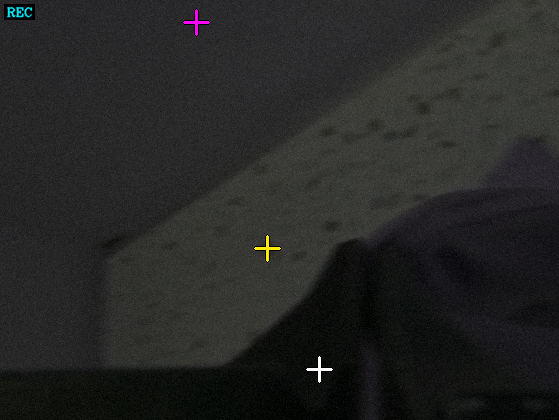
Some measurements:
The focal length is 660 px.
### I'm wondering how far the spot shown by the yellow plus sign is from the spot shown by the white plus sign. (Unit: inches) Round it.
The segment joining the spot shown by the white plus sign and the spot shown by the yellow plus sign has a length of 31 inches.

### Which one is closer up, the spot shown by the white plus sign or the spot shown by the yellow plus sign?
Of the two, the spot shown by the white plus sign and the spot shown by the yellow plus sign, the one nearest the camera is the spot shown by the white plus sign.

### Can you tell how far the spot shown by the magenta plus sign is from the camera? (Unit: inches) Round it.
The z-distance from the camera to the spot shown by the magenta plus sign is 29 inches.

